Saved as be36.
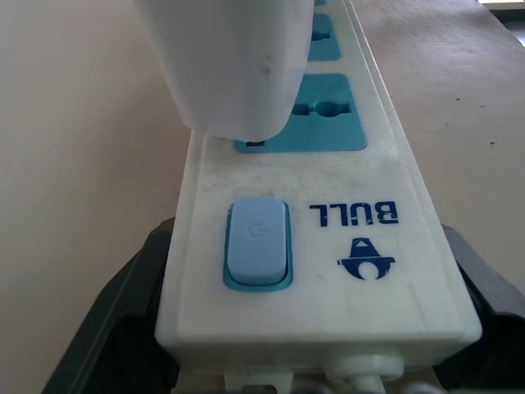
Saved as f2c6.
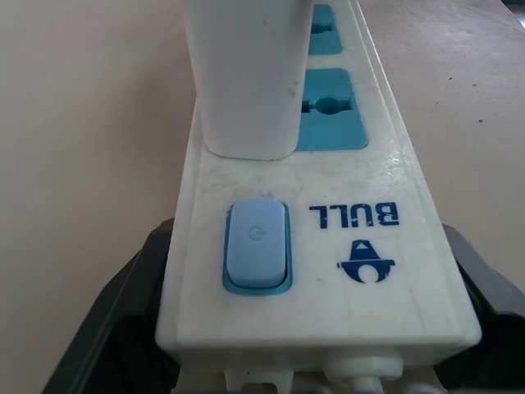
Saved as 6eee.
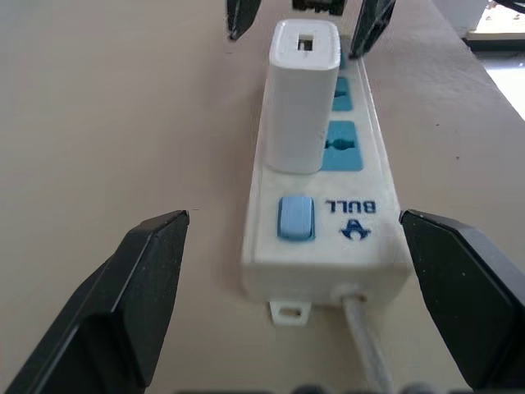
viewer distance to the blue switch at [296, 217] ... 10.8 centimetres.
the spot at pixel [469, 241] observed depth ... 7.2 centimetres.
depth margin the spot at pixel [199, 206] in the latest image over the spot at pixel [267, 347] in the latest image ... 4.3 centimetres.
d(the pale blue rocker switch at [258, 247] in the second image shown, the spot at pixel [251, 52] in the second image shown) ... 3.8 centimetres.
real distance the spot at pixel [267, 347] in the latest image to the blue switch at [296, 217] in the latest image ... 4.9 centimetres.
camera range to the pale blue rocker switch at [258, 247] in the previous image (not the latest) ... 6.4 centimetres.
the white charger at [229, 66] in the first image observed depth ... 5.8 centimetres.
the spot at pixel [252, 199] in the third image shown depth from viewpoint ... 11.8 centimetres.
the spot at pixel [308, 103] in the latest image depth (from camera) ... 10.3 centimetres.
